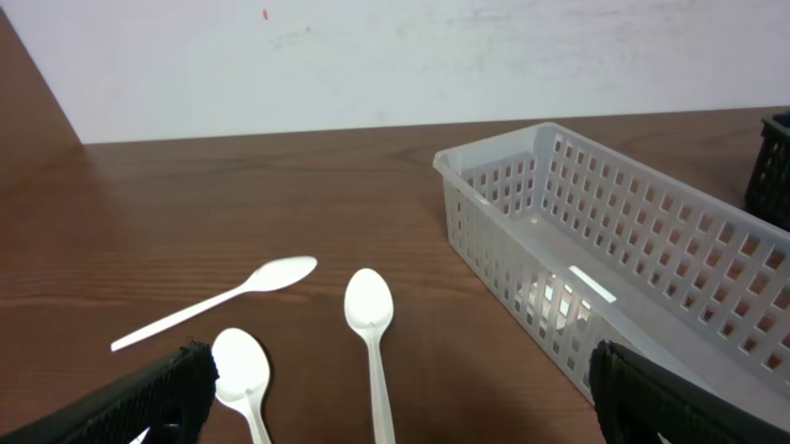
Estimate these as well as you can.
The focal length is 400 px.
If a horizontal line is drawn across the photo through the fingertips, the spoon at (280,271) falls above it.
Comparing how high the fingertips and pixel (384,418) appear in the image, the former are higher.
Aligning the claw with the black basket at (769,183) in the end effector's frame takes 32.7 centimetres to the right and 5.0 centimetres down.
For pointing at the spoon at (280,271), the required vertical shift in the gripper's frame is down.
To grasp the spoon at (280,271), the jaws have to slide left.
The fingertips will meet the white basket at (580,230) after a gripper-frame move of 16.6 centimetres to the right, 9.3 centimetres down and 25.2 centimetres forward.
